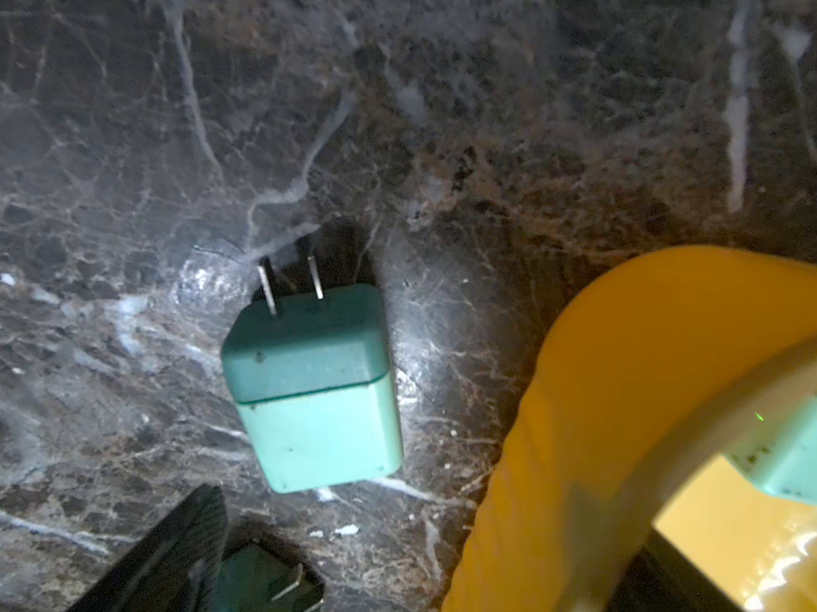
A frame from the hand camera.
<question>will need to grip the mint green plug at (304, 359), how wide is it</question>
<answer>I'd say 3.9cm.</answer>
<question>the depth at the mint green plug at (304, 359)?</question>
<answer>The camera is 9.6cm from the mint green plug at (304, 359).</answer>
